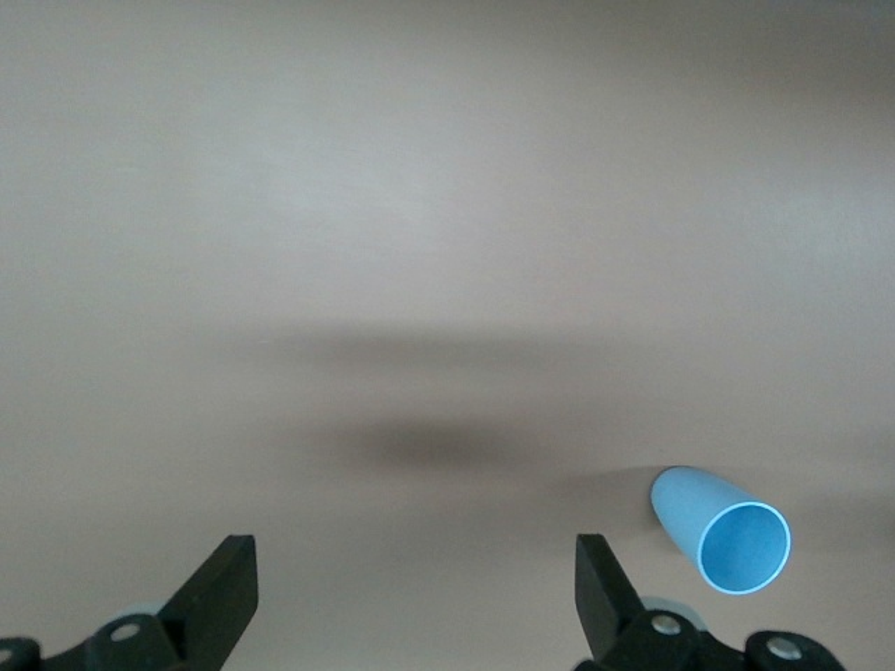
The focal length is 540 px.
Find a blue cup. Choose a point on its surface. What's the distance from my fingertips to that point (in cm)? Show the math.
Where the fingertips would meet: at (417, 546), depth ≈ 16.4 cm
Blue cup: at (729, 531), depth ≈ 45.2 cm
Forward = object depth − fingertip depth = 45.2 − 16.4 = 28.8 cm
Right of the fingertips ≈ 24.3 cm
Down from the fingertips ≈ 9.8 cm
Straight-line distance = √(forward² + right² + down²) = √(28.8² + 24.3² + 9.8²) = 38.9 cm
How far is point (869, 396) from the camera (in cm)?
51.8
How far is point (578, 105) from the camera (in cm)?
43.4
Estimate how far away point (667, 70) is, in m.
0.44
